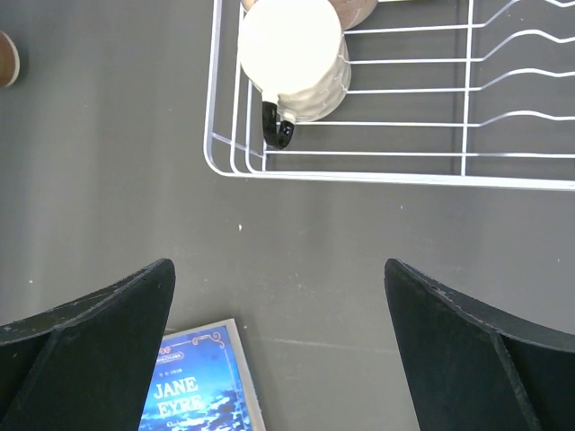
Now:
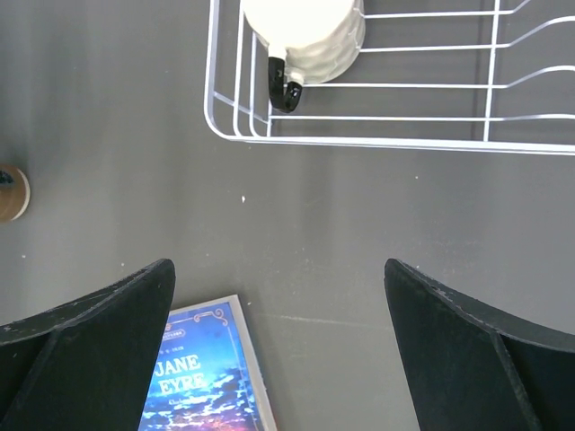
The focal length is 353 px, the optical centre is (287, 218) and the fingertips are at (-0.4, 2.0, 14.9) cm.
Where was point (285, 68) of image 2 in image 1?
[278, 109]
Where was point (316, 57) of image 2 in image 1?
[306, 101]
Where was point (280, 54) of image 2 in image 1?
[273, 99]
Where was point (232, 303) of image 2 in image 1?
[229, 327]
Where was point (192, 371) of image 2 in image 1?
[190, 393]
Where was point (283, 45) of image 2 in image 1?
[276, 92]
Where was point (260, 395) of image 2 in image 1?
[256, 417]
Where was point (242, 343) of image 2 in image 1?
[238, 365]
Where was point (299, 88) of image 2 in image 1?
[291, 126]
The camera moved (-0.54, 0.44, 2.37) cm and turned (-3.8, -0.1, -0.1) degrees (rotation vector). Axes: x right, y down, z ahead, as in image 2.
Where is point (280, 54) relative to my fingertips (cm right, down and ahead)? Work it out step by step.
Match in image 1: (273, 99)
Lens distortion: small, but the shift is too small to rely on once the turn is undone
Depth by eye: about 25.2 cm
Right of the camera = (x - centre x) * depth / focal length = (280 - 287) * 25.2 / 353 = -0.5 cm
Down from the camera = (y - centre y) * depth / focal length = (54 - 218) * 25.2 / 353 = -11.7 cm
Offset = (right, down, depth) - fingertips = (-0.5, -11.7, 25.2) - (-0.4, 2.0, 14.9) = (-0.1, -13.7, 10.3) cm
Is that point where the fingertips would close? no
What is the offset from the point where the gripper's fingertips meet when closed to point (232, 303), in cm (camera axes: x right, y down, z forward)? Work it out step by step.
Match in image 1: (229, 327)
Lens distortion: small
With the camera's turn undone = (229, 327) rotated by (3.8, 0.1, 0.1) degrees = (231, 302)
Disparity in x = 231 - 232 = -1 px, too small to triangulate
Depth by eye: about 33.6 cm
Right of the camera = (x - centre x) * depth / focal length = (232 - 287) * 33.6 / 353 = -5.2 cm
Down from the camera = (y - centre y) * depth / focal length = (303 - 218) * 33.6 / 353 = 8.1 cm
Offset = (right, down, depth) - fingertips = (-5.2, 8.1, 33.6) - (-0.4, 2.0, 14.9) = (-4.8, 6.1, 18.7) cm
Is that point where the fingertips would close? no
